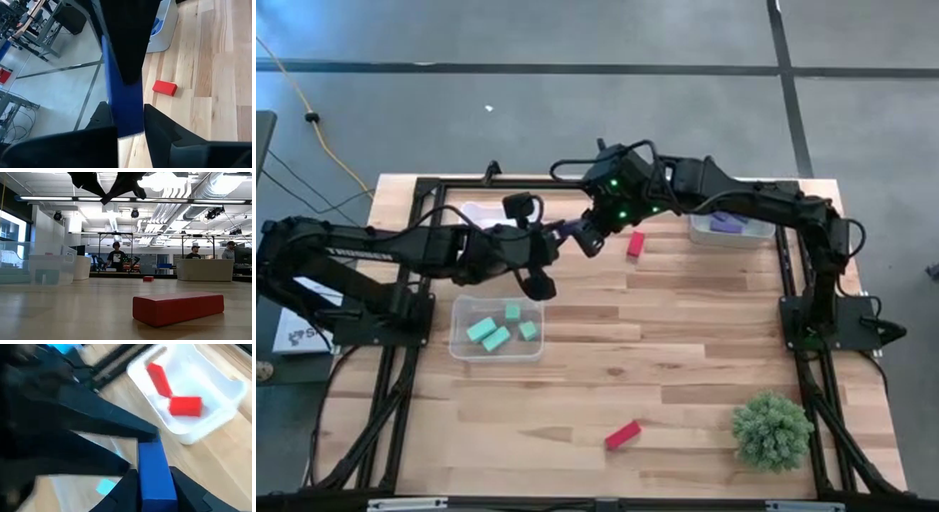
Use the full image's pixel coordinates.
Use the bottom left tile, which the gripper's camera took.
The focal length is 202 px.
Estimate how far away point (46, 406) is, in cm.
11.3
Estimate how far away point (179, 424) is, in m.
0.416
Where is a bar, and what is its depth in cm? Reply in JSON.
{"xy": [154, 480], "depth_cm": 8.6}
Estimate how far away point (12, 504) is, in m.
0.149
